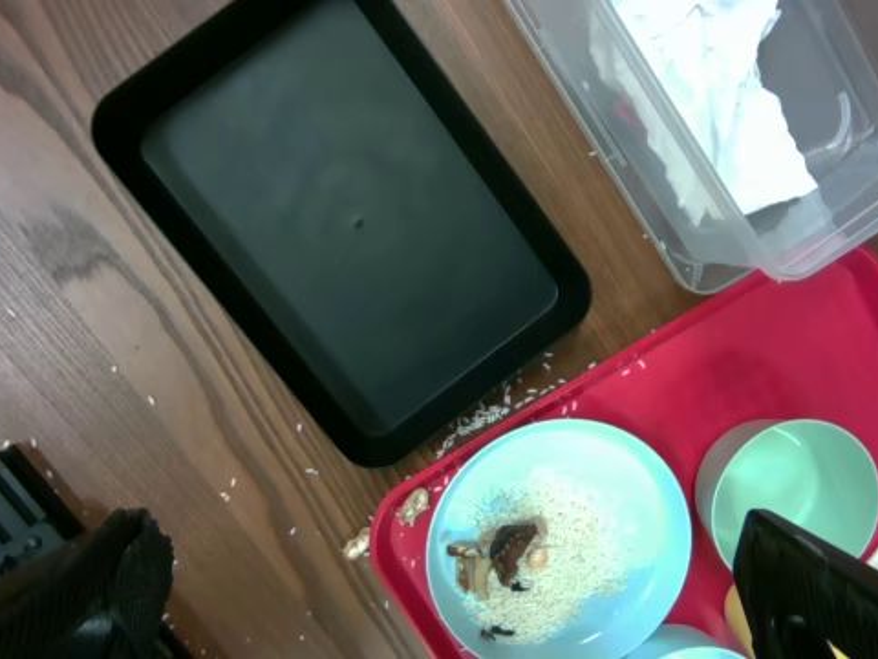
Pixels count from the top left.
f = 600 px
If you pull the black tray at x=291, y=140 toward the centre of the photo, on which side of it are you, left or right? -> right
If the left and right halves of the photo were swapped, would the part of the red tray at x=787, y=350 end up in the right half? -> no
If air were blown at the red tray at x=787, y=350 from the photo's middle outward, which way would the red tray at x=787, y=350 be pushed, right or left? -> right
